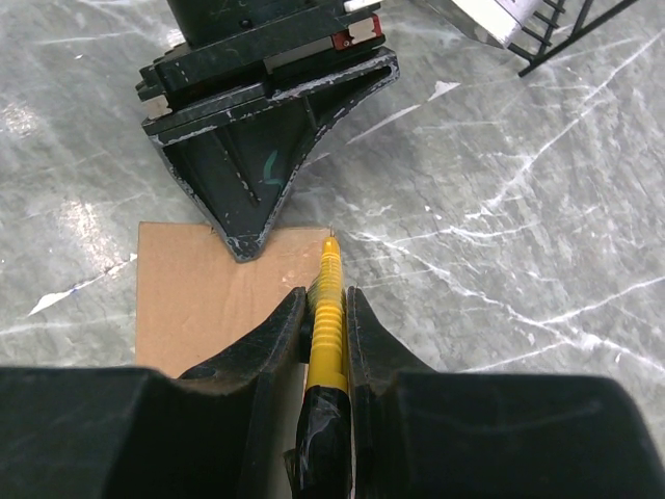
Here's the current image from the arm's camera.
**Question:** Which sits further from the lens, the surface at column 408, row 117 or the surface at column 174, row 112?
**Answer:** the surface at column 408, row 117

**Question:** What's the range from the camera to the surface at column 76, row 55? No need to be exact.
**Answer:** 25 cm

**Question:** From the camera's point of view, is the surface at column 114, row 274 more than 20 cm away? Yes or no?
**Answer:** yes

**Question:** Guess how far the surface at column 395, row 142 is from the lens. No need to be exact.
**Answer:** 29 cm

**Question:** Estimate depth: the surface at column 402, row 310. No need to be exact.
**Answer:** 30 cm

